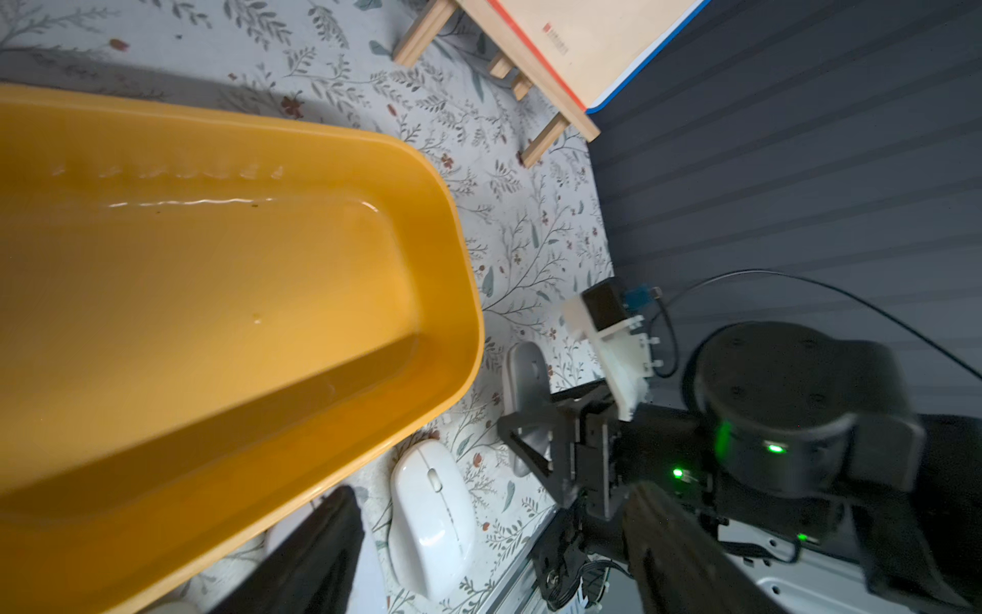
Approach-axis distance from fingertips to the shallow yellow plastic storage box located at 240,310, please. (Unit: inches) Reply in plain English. The approach-axis offset between the TCP and the shallow yellow plastic storage box located at 240,310 is 4.3 in.
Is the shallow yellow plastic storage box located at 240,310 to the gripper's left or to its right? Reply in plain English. To line up with the shallow yellow plastic storage box located at 240,310, the gripper must shift left.
